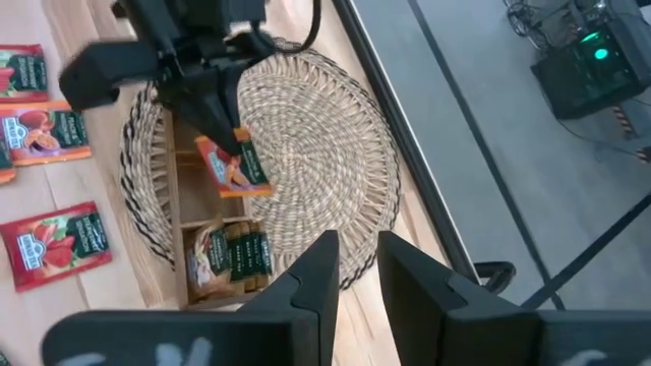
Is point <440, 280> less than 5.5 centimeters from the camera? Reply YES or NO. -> NO
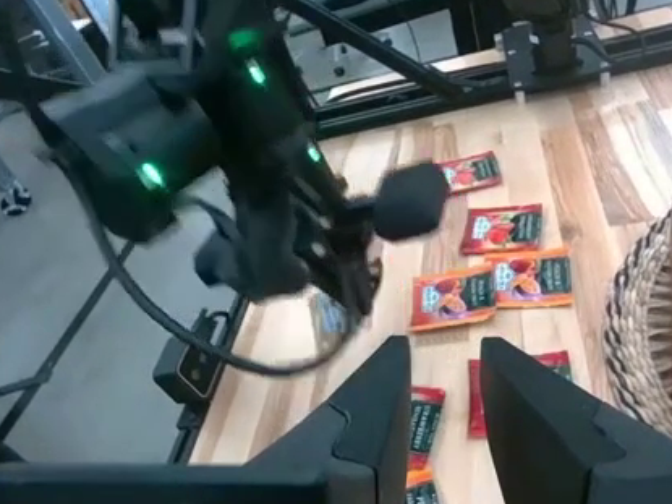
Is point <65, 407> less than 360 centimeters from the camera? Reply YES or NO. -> YES
